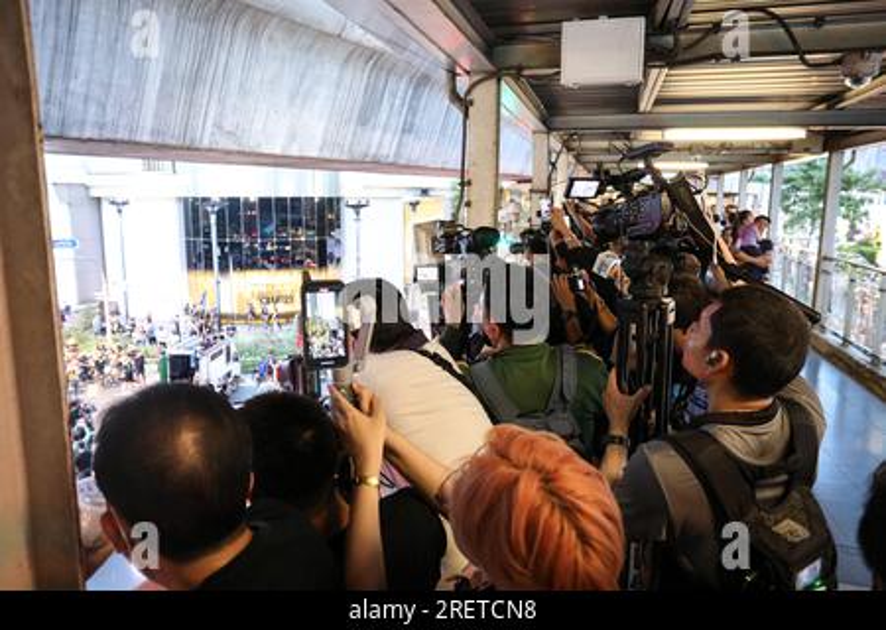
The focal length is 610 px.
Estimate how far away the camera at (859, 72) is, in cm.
333.4
